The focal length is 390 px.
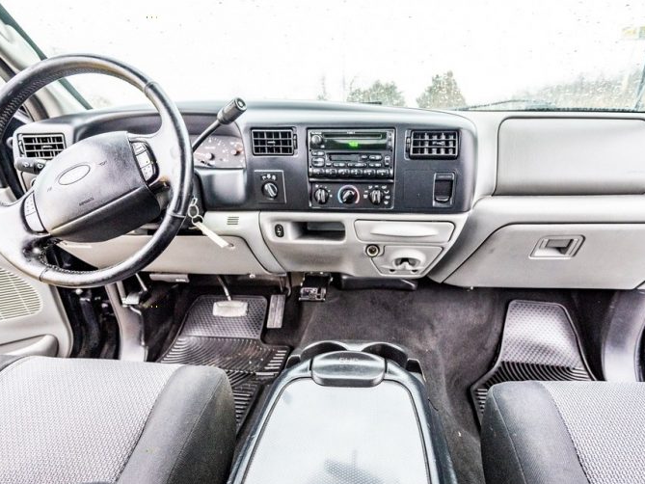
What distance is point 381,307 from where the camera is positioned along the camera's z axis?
2.03 metres

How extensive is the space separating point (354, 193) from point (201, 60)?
2.55 ft

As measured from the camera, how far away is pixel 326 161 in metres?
1.36

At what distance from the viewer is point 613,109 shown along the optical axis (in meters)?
1.45

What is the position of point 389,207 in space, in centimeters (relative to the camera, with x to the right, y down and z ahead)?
(24, -12, 139)

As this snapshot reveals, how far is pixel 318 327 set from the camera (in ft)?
6.72

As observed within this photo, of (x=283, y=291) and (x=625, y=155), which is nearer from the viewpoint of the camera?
(x=625, y=155)

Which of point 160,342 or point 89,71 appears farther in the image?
point 160,342

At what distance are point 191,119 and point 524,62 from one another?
1216 millimetres

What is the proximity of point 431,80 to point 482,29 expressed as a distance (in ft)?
0.74

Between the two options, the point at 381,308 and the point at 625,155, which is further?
the point at 381,308

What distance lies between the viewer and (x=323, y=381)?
1125 millimetres

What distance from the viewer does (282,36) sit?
147 cm

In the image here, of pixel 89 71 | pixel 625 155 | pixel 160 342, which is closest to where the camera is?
pixel 89 71

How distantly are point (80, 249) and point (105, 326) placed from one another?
54 cm

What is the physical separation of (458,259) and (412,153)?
526 millimetres

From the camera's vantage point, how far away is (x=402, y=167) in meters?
1.33

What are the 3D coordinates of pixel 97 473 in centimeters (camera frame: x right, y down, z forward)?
(-49, 51, 86)

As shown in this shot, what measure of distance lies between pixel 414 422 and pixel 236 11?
1.44 metres

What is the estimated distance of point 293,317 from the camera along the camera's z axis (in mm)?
2111

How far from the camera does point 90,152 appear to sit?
112cm

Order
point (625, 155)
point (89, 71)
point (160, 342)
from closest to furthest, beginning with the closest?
point (89, 71) < point (625, 155) < point (160, 342)

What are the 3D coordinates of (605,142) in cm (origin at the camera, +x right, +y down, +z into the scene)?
(95, -33, 129)
